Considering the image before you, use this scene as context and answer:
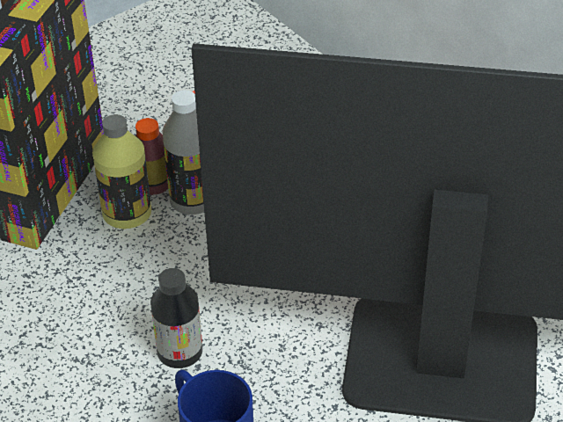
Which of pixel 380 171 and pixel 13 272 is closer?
pixel 380 171

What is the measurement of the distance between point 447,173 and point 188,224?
0.480 metres

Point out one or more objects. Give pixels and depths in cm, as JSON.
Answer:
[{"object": "bottle", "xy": [183, 155], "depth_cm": 160.1}]

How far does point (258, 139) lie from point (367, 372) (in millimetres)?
340

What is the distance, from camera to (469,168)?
4.174 ft

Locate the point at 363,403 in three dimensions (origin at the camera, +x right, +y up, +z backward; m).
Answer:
(0.093, -0.218, -1.441)

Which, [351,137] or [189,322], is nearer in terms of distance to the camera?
[351,137]

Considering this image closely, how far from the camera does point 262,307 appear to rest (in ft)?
5.113

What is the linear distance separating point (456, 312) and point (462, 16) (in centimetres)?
47.9

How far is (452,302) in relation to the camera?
54.18 inches

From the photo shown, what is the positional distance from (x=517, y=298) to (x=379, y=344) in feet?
0.620

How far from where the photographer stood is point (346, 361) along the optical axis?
1.486 meters

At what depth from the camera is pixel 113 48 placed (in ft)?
6.340

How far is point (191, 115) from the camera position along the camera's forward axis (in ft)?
5.187

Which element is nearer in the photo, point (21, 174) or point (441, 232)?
point (441, 232)

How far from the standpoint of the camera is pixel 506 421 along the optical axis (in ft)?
4.660

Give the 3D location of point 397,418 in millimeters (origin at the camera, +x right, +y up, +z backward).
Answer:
(131, -234, -1437)

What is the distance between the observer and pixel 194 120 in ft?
5.200
